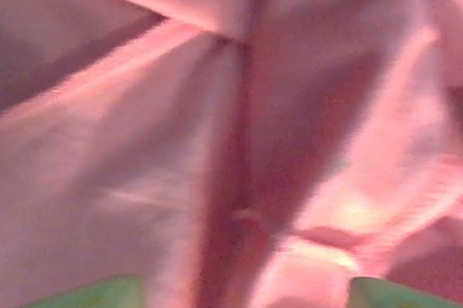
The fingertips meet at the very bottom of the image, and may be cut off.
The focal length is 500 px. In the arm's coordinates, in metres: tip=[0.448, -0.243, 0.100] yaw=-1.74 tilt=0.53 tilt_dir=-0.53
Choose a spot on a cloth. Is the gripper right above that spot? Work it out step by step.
Cloth: pixel (250, 65)
Going straight down, the gripper lands at: (198, 224)
Gap right in the picture ≈ 0.018 m
Gap up in the picture ≈ 0.056 m
Picture right, in the arm's axes = (cos(yaw), sin(yaw)) = (cos(-1.74), sin(-1.74)) = (-0.168, -0.986)
Picture up, in the arm's axes = (-sin(yaw), cos(yaw)) = (0.986, -0.168)
Move = gap right × picture right + gap up × picture up = 0.018 × (-0.168, -0.986) + 0.056 × (0.986, -0.168) = (0.052, -0.027) m
Target = tip + move = (0.448, -0.243) + (0.052, -0.027) = (0.500, -0.270) m
Distance to move = √(0.052² + (-0.027)²) = 0.059 m
Lined up (within 0.02 m)? 0.059 ≥ 0.02, so no
